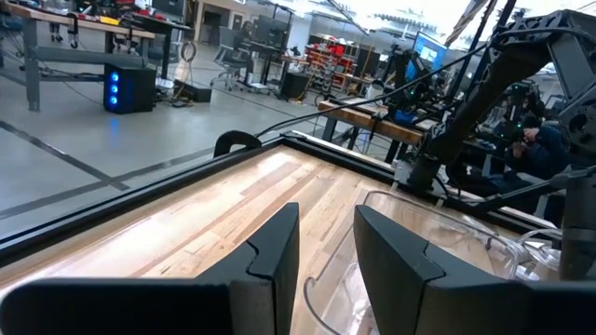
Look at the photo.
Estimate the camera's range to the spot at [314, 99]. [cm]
486.7 cm
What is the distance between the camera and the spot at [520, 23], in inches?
16.8 in
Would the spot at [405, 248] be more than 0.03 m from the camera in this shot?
yes
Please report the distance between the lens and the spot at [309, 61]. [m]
4.728 m
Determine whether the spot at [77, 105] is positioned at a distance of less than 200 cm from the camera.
no
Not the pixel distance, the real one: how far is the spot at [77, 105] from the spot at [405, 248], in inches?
163.8 in
